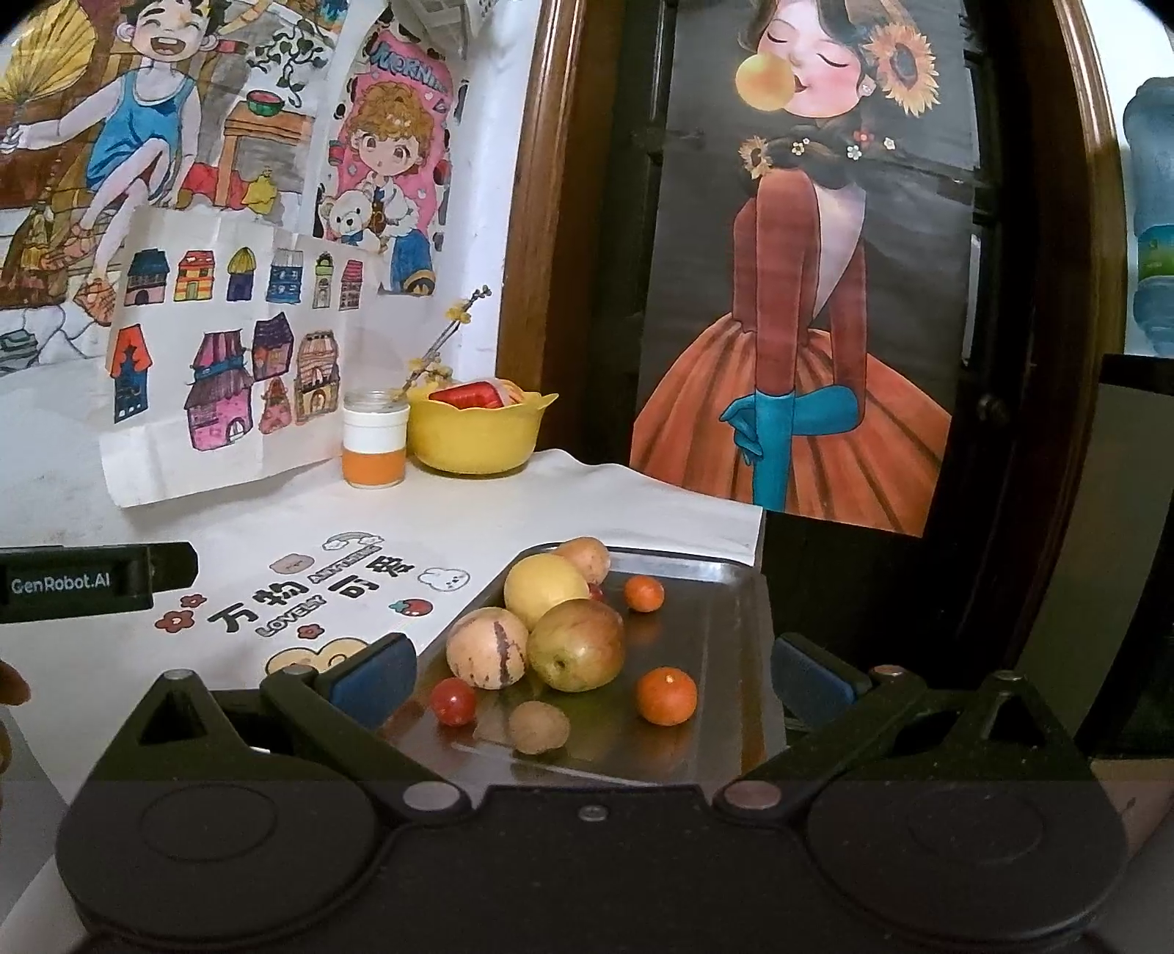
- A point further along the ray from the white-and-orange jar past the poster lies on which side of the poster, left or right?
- Right
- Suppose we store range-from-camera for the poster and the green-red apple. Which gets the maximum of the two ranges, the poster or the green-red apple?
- The poster
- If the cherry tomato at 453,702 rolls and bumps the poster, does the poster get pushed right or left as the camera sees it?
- Right
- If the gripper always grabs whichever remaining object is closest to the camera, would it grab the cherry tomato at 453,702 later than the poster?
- No
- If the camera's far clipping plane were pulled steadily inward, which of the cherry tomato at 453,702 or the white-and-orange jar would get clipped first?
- The white-and-orange jar
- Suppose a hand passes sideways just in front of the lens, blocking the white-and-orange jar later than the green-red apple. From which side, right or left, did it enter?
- Right
